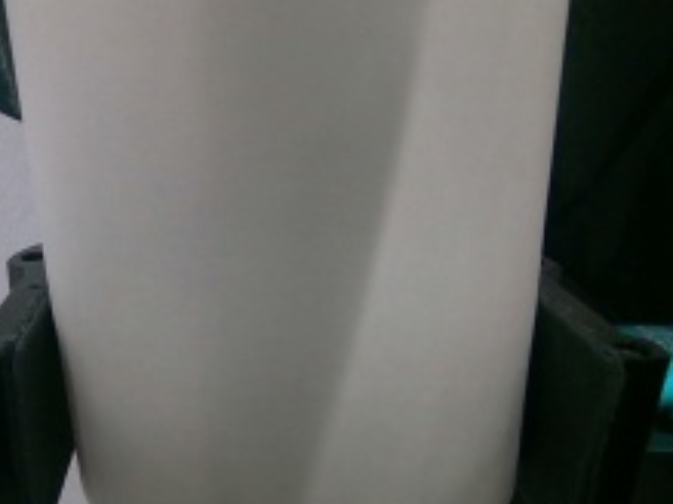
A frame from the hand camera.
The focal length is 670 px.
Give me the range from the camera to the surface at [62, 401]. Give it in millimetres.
79 millimetres
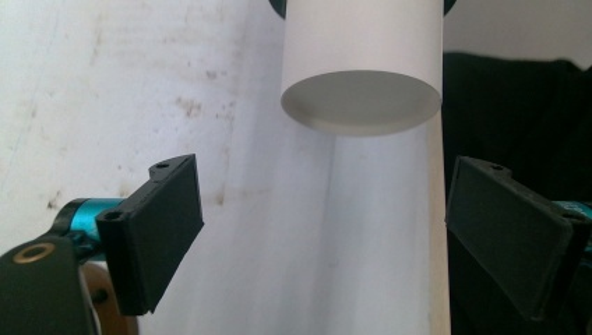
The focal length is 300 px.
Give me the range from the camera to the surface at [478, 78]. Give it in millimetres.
348 millimetres
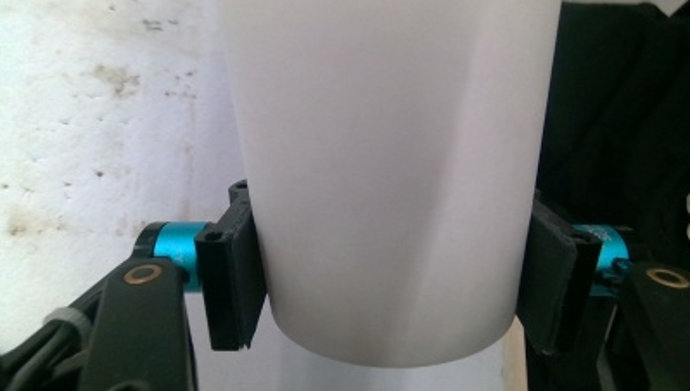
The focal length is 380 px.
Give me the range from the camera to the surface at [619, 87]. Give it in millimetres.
303 millimetres
